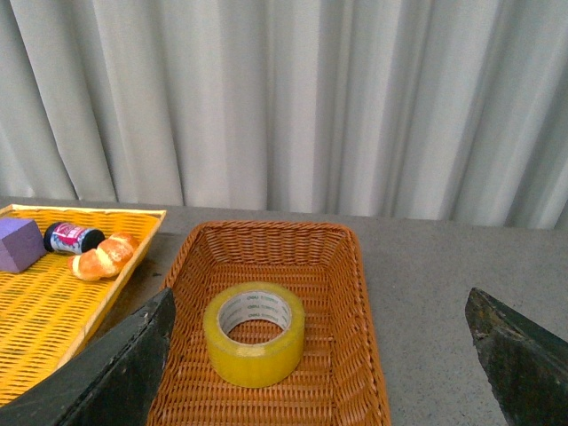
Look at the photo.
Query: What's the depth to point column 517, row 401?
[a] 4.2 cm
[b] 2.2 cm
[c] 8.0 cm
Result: c
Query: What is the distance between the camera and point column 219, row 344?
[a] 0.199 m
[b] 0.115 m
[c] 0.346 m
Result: c
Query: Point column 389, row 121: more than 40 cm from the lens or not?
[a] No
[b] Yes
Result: b
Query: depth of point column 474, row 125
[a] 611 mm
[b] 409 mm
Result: a
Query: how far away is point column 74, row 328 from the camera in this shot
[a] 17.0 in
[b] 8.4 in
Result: a
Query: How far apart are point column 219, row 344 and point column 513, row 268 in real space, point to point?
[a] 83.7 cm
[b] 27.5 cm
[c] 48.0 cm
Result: c
